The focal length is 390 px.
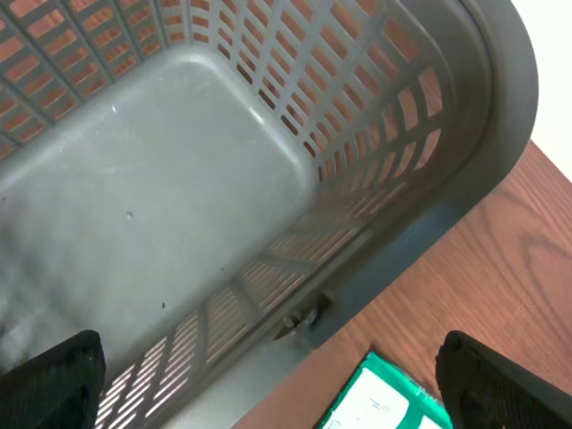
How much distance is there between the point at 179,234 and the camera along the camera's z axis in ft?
1.322

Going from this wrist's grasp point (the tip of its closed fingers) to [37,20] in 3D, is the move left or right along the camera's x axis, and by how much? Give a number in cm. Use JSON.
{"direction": "left", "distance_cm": 18.2}

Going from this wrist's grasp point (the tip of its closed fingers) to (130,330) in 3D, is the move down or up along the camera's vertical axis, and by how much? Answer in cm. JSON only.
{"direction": "down", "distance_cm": 8.3}

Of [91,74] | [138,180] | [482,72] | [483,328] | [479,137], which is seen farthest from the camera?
[483,328]

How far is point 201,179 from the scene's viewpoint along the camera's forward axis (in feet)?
1.362

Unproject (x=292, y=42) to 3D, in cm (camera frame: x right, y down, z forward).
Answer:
(0.5, -15.1, 33.9)

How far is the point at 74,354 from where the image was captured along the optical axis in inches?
3.14

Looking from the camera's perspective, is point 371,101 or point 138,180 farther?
point 138,180

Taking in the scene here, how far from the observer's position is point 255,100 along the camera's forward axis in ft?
1.427

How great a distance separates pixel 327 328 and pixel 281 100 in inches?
12.05

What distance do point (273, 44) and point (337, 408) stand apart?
0.370 metres

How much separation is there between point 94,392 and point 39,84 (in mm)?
338

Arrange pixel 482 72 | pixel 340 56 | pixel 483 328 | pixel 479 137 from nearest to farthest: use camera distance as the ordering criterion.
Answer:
pixel 479 137
pixel 482 72
pixel 340 56
pixel 483 328

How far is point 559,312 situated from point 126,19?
22.28 inches

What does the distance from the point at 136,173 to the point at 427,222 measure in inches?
12.72

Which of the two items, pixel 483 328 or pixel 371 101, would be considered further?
pixel 483 328

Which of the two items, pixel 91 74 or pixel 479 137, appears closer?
pixel 479 137

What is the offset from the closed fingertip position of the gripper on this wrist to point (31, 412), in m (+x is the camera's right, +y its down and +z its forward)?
(-0.040, 0.001, -0.029)

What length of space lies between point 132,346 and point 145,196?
15.3 centimetres

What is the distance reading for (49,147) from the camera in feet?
1.272

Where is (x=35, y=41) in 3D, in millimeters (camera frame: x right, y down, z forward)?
(-195, -135, 289)

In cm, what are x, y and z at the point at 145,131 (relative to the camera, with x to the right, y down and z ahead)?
(-15.1, -8.9, 41.0)

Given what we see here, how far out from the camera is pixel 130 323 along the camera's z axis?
383 mm

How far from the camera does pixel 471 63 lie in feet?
0.728

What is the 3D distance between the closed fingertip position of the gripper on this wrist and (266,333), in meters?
0.065

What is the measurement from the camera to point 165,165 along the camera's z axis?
1.345 feet

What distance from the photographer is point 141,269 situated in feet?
1.285
